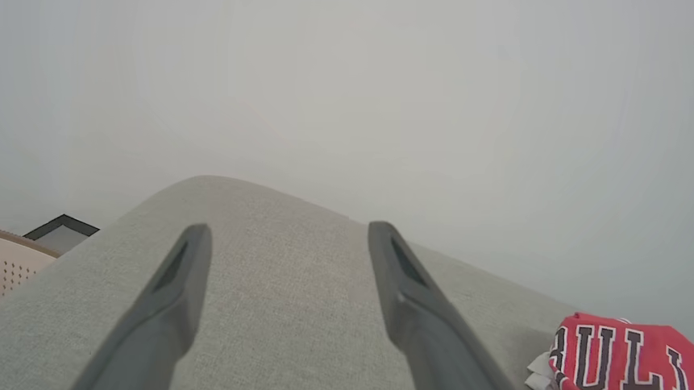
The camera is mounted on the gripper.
Q1. how much further is the spot at (107, 211) than the spot at (388, 213) from the cam
Report lengths in m. A rough figure will do.
A1. approximately 0.11 meters

Q2. how much further is the spot at (388, 26) than the spot at (18, 321) from the cam
Report lengths in m. A rough figure will do.
A2. approximately 0.31 meters

Q3. how much further is the spot at (629, 130) than the spot at (459, 342) from the cam
Report lengths in m. A rough figure will do.
A3. approximately 0.54 meters

Q4. Depth to the spot at (71, 49), please. Report lengths in m. A rough figure will do.
A4. approximately 0.67 meters

Q5. What is the true 3D distance from the spot at (388, 213) to the spot at (18, 321) (m)? A rough figure will do.
A5. approximately 0.54 meters

Q6. Say how far the spot at (388, 26) is from the spot at (629, 130). Report lengths in m. A rough figure will do.
A6. approximately 0.38 meters

Q7. The spot at (459, 342) to the spot at (71, 49), how far (m)? A rough figure will do.
A7. approximately 0.86 meters

